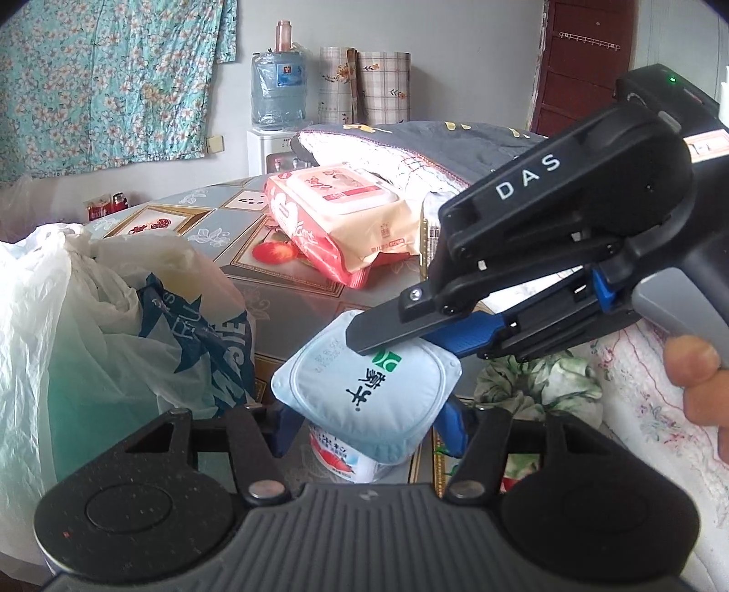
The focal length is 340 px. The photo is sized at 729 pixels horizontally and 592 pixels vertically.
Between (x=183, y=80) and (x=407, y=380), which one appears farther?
(x=183, y=80)

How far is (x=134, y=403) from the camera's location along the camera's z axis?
4.25 inches

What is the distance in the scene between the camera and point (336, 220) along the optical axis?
0.275 metres

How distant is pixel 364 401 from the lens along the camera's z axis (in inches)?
4.87

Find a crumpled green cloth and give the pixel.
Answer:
(538,382)

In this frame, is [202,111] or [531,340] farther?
[202,111]

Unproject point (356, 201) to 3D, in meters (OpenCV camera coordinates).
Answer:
(-0.010, -0.098, 0.294)

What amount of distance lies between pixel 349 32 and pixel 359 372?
6.301ft

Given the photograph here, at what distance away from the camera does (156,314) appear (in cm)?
13.4

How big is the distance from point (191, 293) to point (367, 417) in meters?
0.127

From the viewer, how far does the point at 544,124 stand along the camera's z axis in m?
2.236

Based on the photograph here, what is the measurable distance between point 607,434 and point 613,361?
5.0cm

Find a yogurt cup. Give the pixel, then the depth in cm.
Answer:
[364, 401], 12.4 cm

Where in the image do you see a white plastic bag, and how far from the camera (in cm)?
(105, 328), 11.2 cm

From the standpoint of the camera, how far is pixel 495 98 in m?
2.027

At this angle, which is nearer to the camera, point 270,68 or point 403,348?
point 403,348

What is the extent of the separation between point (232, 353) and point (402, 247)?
0.174m

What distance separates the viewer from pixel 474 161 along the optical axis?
1.575 feet

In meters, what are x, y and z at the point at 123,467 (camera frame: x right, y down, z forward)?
(-0.055, 0.035, 0.056)

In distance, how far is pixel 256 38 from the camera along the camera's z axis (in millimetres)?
1200
